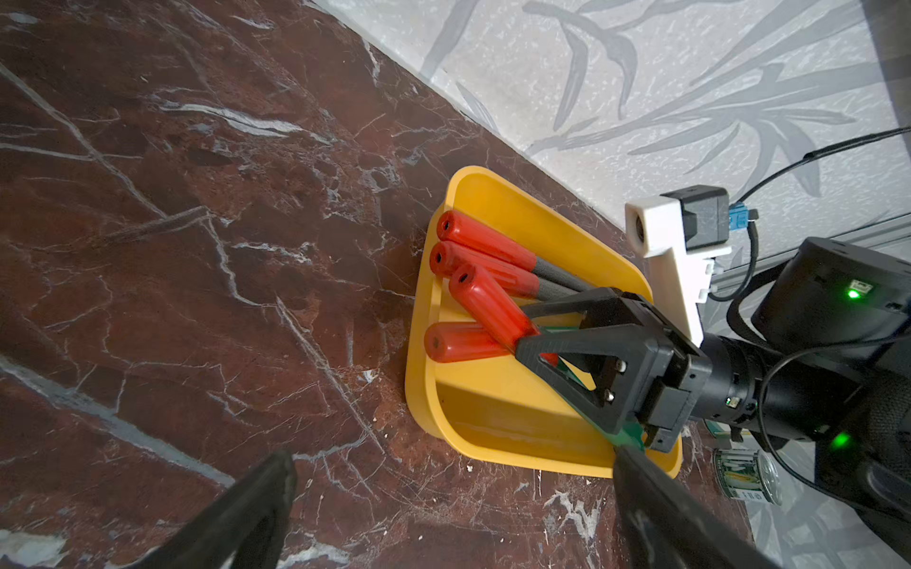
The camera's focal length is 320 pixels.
Input: Which of the red grip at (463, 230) or the red handle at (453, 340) would a wiper moving upward from the image's bottom border reach sooner?
Output: The red handle
Input: Counting pixel rows from the top of the image, which of the red handle or the red grip has the lower row index?
Output: The red grip
